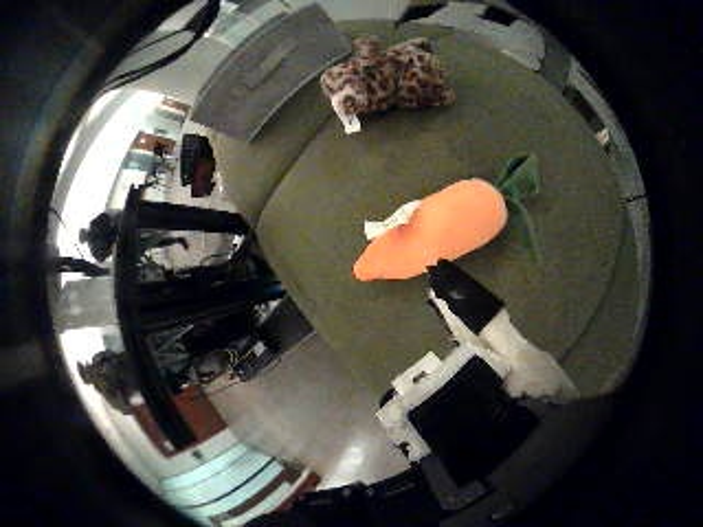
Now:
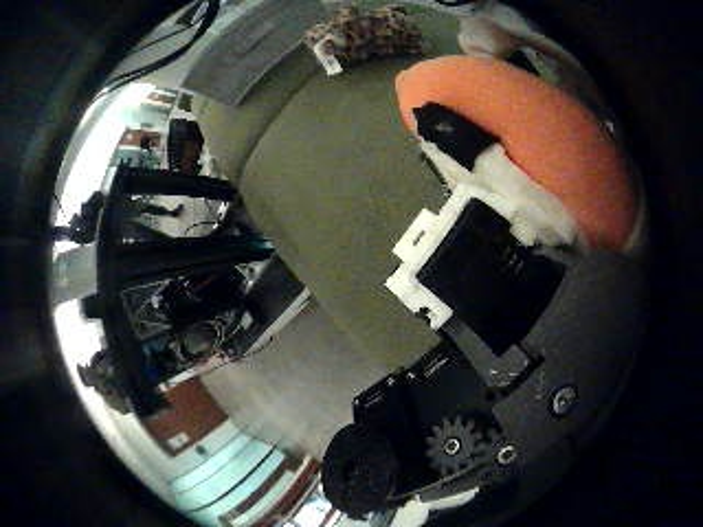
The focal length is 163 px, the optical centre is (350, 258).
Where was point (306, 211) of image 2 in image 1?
[324, 274]
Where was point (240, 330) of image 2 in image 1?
[252, 354]
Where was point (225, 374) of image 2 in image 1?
[231, 389]
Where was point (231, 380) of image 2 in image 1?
[236, 394]
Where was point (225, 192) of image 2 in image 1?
[240, 229]
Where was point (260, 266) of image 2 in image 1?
[273, 303]
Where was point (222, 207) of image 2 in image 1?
[237, 238]
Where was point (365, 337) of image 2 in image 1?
[374, 384]
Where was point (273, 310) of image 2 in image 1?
[285, 342]
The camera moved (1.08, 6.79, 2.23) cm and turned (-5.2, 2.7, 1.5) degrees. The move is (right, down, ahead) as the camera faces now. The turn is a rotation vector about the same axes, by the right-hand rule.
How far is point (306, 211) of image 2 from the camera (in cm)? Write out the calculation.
Same point in image 1: (324, 274)
Lens distortion: small
Without the rotation = (324, 274) rotated by (5.2, -2.7, -1.5) degrees = (316, 260)
Parallax in y = 260 - 211 = 49 px
Pixels from centre = 260 - 258 = 2 px
Depth = (focal length × move down - pixels from centre × move ahead) / parallax = (163 × 6.79 - 2 × 2.23) / 49 = (1106.77 - 4.46) / 49 = 1102.31 / 49 = 22.5 cm
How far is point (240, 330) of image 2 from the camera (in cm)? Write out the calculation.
Same point in image 1: (252, 354)
Lens distortion: too large to triangulate
Estimated depth ≈ 51.8 cm
